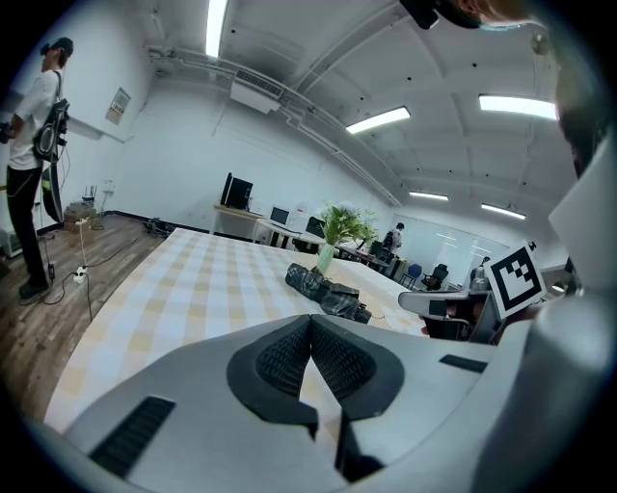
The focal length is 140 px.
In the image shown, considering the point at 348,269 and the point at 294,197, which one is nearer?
the point at 348,269

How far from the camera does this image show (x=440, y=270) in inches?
142.65

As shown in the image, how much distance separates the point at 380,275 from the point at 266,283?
0.81 meters

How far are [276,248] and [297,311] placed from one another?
0.47 m

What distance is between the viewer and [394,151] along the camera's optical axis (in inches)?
132.20

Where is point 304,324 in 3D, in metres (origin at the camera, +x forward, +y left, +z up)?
(0.090, 0.003, -0.052)

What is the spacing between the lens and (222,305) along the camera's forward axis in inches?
9.52

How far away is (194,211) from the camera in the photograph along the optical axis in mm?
2710

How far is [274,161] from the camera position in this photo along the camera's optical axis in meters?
3.26

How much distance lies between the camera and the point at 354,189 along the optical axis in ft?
14.82

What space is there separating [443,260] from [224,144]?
22.324 feet

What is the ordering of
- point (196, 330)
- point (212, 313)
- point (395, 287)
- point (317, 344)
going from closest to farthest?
1. point (317, 344)
2. point (196, 330)
3. point (212, 313)
4. point (395, 287)

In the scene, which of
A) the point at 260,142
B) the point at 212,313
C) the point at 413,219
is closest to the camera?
the point at 212,313

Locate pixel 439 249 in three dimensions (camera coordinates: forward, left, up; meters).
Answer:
(3.791, -4.189, -0.117)

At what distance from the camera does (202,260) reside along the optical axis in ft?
1.20

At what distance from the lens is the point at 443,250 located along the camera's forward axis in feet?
12.03

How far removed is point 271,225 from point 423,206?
553.3cm

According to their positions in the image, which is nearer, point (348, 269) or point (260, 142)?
point (348, 269)

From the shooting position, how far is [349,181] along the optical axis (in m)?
4.38

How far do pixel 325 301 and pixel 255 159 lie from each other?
3736 millimetres

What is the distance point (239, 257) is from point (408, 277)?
520.4 cm

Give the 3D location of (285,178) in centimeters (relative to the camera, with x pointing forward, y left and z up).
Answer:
(350.2, 60.2, 173.8)
